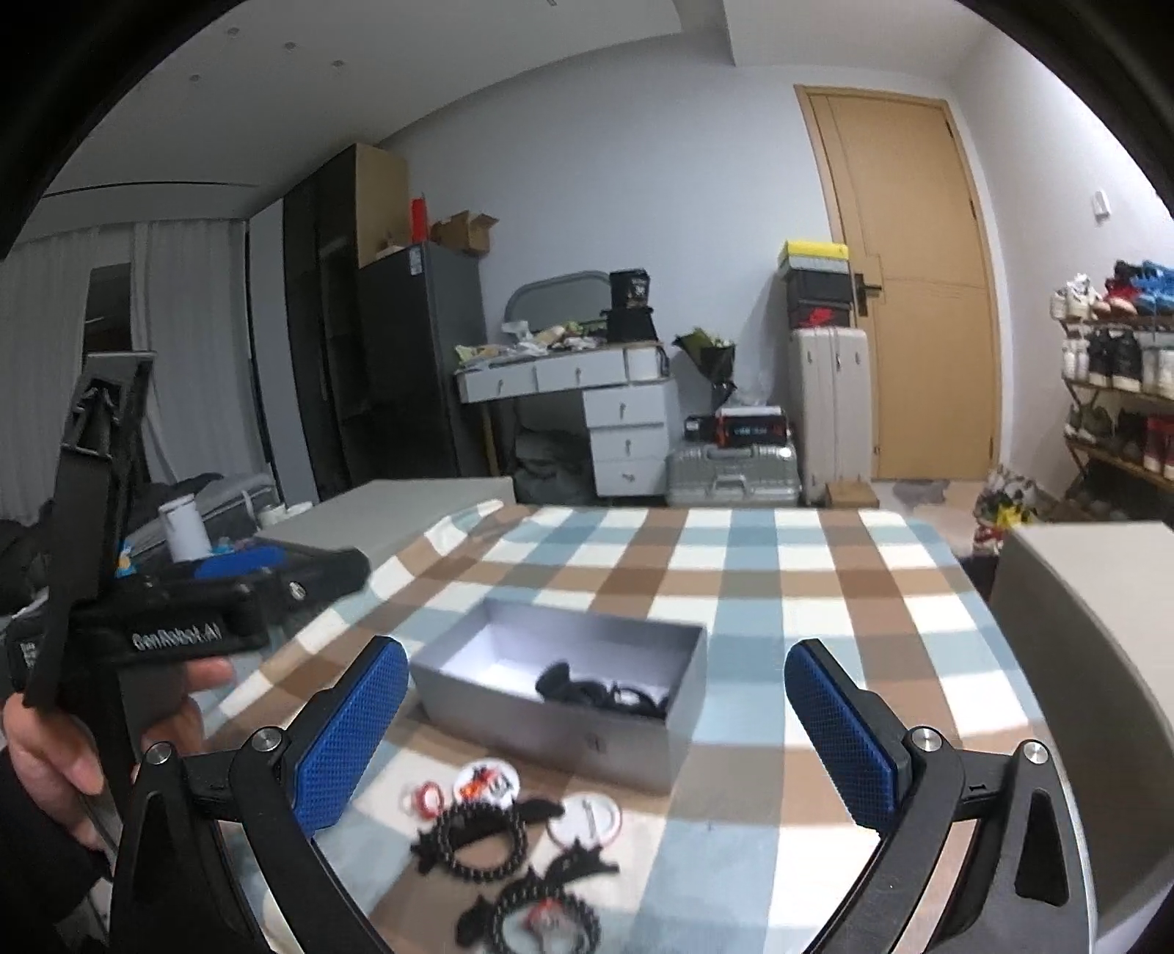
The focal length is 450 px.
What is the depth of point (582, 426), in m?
2.279
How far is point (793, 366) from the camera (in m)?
1.674
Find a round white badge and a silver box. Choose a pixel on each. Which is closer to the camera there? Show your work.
Round white badge: pixel (593, 816), depth ~ 21.3 cm
Silver box: pixel (706, 475), depth ~ 154.1 cm
Compare the depths: 21.3 < 154.1
Answer: round white badge
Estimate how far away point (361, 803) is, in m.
0.220
